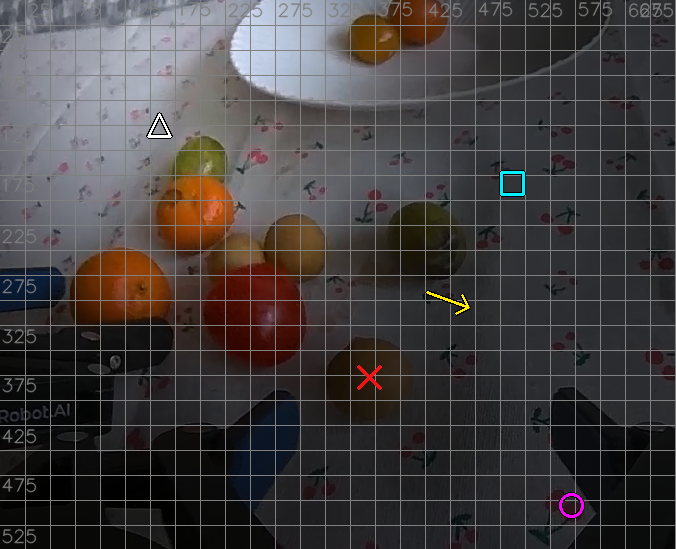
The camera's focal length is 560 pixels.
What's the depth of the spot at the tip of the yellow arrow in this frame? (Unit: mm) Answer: ~204 millimeters
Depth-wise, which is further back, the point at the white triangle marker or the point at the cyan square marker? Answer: The point at the white triangle marker
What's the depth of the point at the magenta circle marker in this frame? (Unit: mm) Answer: ~150 millimeters
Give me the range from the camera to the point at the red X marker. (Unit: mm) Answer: ~176 millimeters
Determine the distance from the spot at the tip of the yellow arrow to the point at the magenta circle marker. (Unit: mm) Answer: ~81 millimeters
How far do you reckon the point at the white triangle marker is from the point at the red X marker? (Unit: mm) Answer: ~244 millimeters
